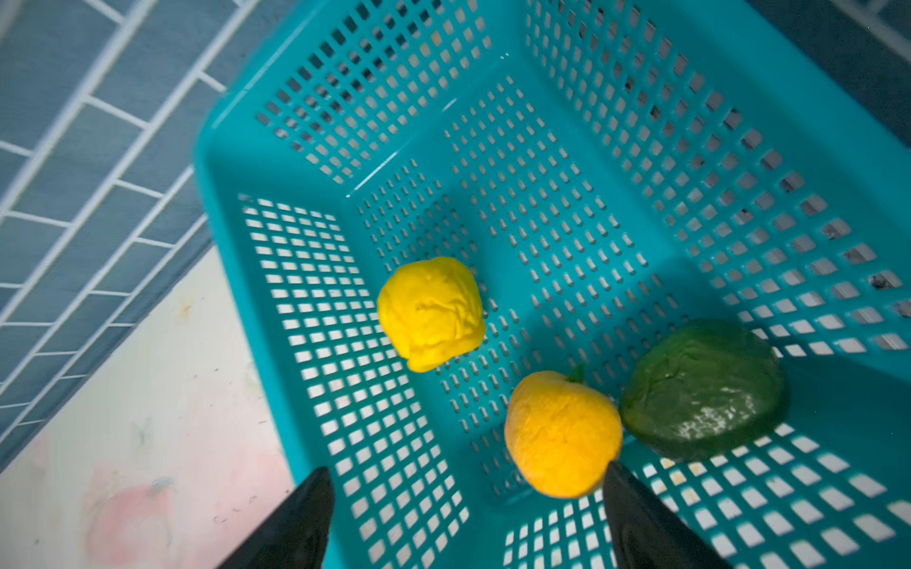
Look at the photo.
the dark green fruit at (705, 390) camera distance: 14.7 cm.
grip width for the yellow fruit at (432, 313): 6.4 cm.
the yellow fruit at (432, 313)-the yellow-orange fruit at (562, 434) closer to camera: The yellow-orange fruit.
